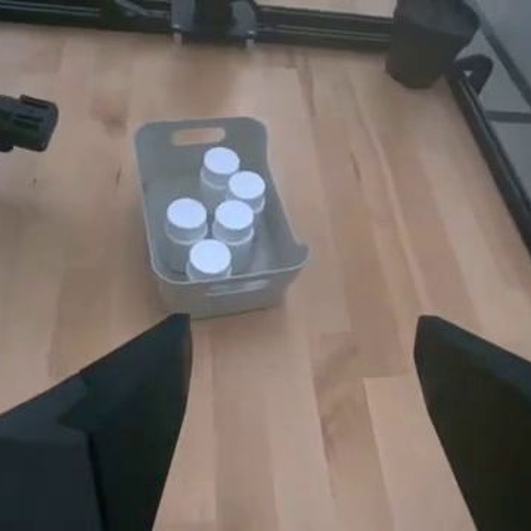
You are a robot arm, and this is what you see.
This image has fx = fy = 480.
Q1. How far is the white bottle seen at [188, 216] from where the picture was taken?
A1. roughly 442 mm

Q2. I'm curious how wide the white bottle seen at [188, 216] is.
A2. roughly 35 mm

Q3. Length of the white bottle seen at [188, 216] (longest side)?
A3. roughly 60 mm

